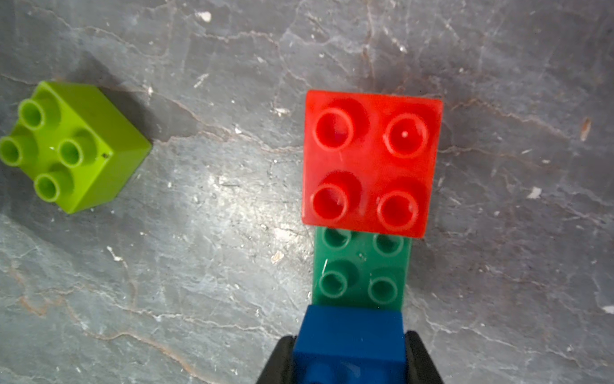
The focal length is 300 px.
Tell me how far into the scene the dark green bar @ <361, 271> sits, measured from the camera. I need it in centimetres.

9.4

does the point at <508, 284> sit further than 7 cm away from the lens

Yes

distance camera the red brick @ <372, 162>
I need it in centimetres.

7.9

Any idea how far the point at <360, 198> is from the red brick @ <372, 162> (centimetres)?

1.0

